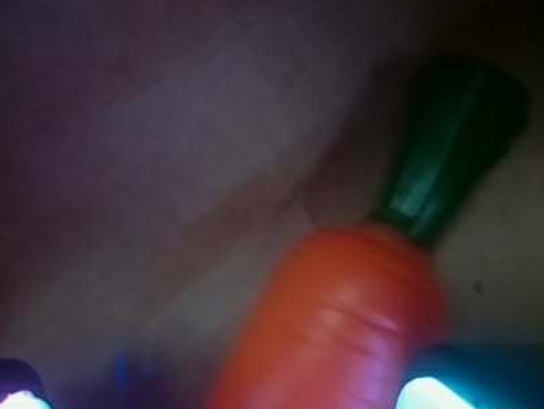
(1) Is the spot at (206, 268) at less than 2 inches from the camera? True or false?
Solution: false
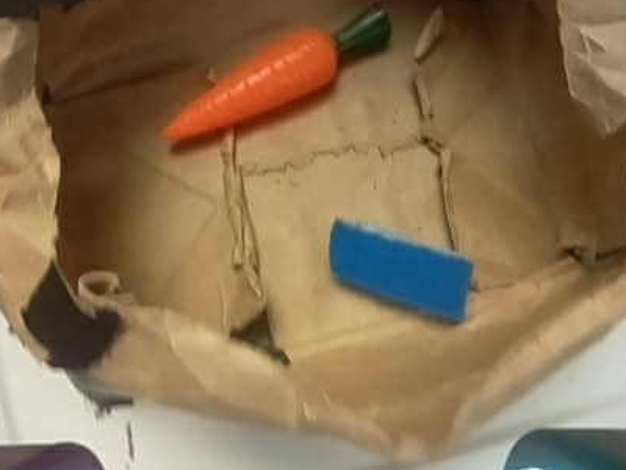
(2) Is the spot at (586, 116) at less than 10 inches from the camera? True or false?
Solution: true
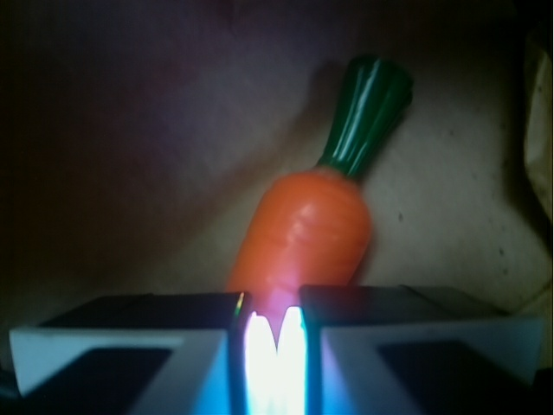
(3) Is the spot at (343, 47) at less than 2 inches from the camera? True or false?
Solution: false
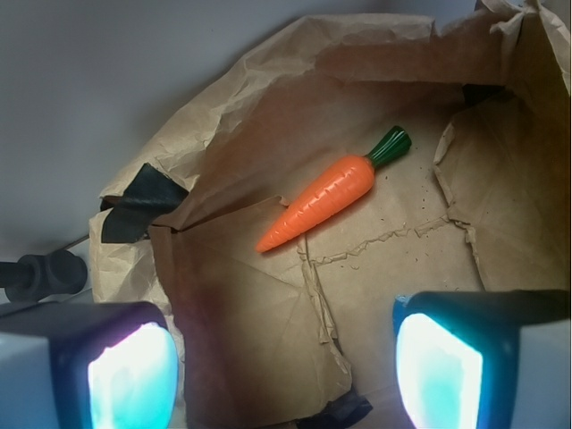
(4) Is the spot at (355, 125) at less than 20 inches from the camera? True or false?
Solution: true
